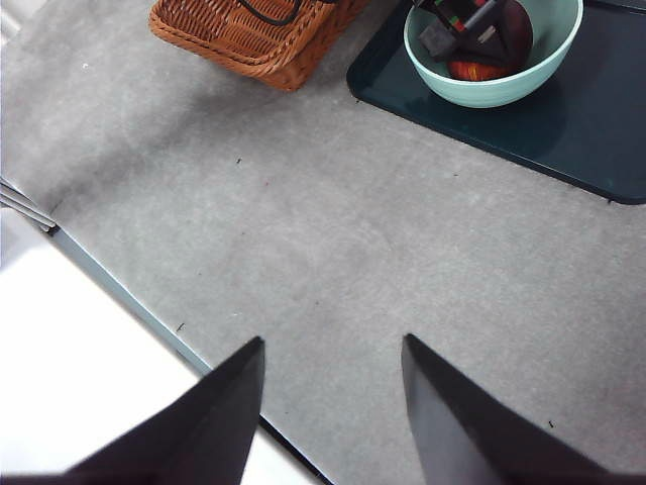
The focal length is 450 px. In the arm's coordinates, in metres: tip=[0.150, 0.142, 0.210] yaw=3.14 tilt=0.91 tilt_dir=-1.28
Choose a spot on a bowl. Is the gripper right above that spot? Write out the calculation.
Bowl: pixel (485, 87)
Going straight down, the gripper lands at: (440, 427)
Error right in the picture ≈ 0.060 m
Error up in the picture ≈ 0.202 m
Picture right, in the arm's axes = (cos(yaw), sin(yaw)) = (cos(3.14), sin(3.14)) = (-1.000, 0.002)
Picture up, in the arm's axes = (-sin(yaw), cos(yaw)) = (-0.002, -1.000)
Move = error right * picture right + error up * picture up = 0.060 * (-1.000, 0.002) + 0.202 * (-0.002, -1.000) = (-0.060, -0.202) m
New position = tip + move = (0.150, 0.142) + (-0.060, -0.202) = (0.090, -0.060) m
Distance to move = sqrt((-0.060)^2 + (-0.202)^2) = 0.211 m
Lined up (within 0.02 m)? 0.211 >= 0.02, so no
